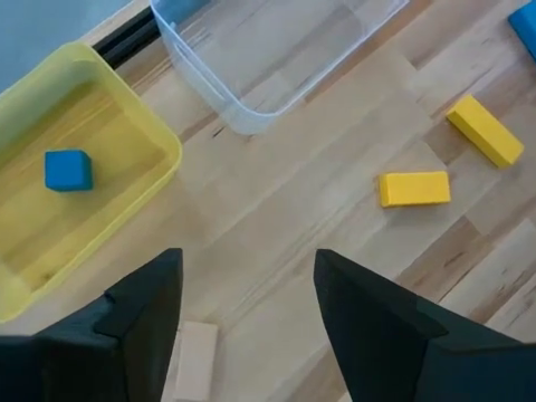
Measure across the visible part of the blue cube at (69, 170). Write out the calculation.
Physical size ≈ 3.3 cm
Endpoints: (69, 150), (69, 191)
Apparent size = 191 - 150 = 41 px
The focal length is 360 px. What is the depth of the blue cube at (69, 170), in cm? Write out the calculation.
Depth = focal length * physical size / apparent size = 360 * 3.3 / 41 = 29.0 cm
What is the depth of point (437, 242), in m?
0.339
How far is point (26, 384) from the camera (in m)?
0.035
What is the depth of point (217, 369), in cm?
31.3
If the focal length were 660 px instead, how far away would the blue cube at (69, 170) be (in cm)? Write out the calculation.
Depth = focal length * physical size / apparent size = 660 * 3.3 / 41 = 53.1 cm
